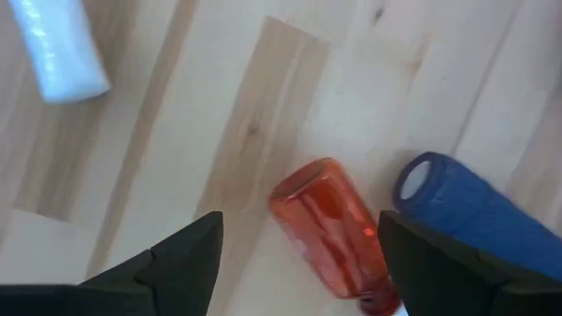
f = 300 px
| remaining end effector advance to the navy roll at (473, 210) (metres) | 0.04 |
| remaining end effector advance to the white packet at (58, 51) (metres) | 0.04 |
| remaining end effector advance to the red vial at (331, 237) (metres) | 0.03 |
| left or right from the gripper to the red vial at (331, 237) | right |
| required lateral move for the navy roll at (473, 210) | right |
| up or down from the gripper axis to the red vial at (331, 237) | down |
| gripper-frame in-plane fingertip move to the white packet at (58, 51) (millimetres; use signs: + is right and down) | (-101, -58) |
